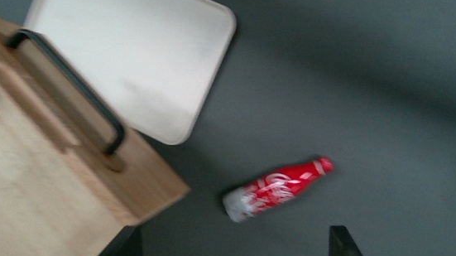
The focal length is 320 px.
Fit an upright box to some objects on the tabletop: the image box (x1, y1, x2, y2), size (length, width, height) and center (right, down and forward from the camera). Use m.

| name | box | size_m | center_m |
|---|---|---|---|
| red coca-cola bottle | [223, 157, 334, 222] | [0.192, 0.052, 0.045] | [0.086, 0.099, 0.549] |

